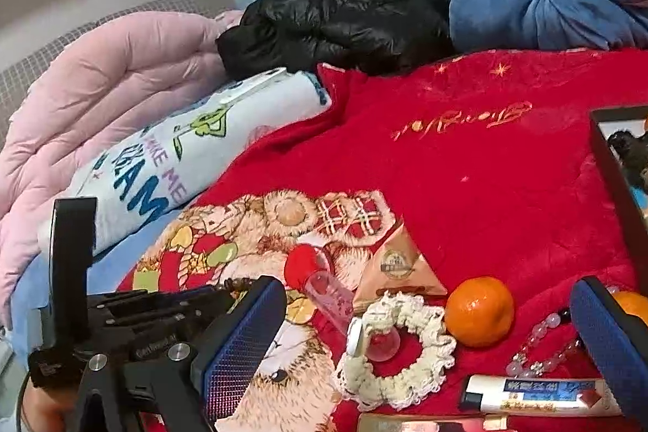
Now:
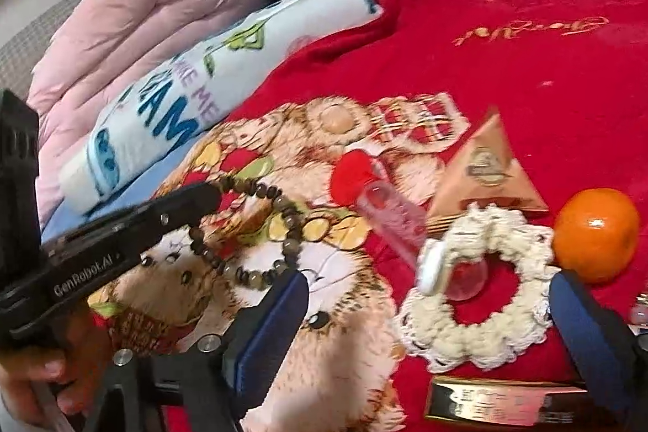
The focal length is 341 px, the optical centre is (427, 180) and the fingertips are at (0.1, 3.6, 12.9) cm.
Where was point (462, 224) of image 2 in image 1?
[376, 307]
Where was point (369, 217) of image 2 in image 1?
[314, 299]
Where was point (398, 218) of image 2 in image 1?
[335, 301]
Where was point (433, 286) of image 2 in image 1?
[356, 350]
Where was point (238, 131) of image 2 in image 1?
[206, 217]
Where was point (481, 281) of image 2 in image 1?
[395, 347]
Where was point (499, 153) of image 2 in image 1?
[407, 252]
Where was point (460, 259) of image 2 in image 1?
[374, 331]
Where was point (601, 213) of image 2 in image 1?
[475, 298]
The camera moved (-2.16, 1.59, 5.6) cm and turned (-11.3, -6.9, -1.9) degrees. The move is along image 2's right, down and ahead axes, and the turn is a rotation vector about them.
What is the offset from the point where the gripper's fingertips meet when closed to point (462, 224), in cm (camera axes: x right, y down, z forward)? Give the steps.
Same point in image 1: (376, 307)
Lens distortion: too large to triangulate
Depth by eye ≈ 13.3 cm
Right of the camera = (x − centre x) × depth ÷ focal length = (462 − 427) × 13.3 ÷ 341 = 1.4 cm
Down from the camera = (y − centre y) × depth ÷ focal length = (224 − 180) × 13.3 ÷ 341 = 1.7 cm
Offset = (right, down, depth) − fingertips = (1.4, 1.7, 13.3) − (0.1, 3.6, 12.9) = (1.3, -1.9, 0.4) cm
Between the fingers? maybe
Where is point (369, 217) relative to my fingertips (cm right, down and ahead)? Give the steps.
Same point in image 1: (314, 299)
Lens distortion: too large to triangulate
Depth by eye ≈ 17.7 cm
Right of the camera = (x − centre x) × depth ÷ focal length = (369 − 427) × 17.7 ÷ 341 = -3.0 cm
Down from the camera = (y − centre y) × depth ÷ focal length = (217 − 180) × 17.7 ÷ 341 = 1.9 cm
Offset = (right, down, depth) − fingertips = (-3.0, 1.9, 17.7) − (0.1, 3.6, 12.9) = (-3.1, -1.7, 4.8) cm
Between the fingers? no
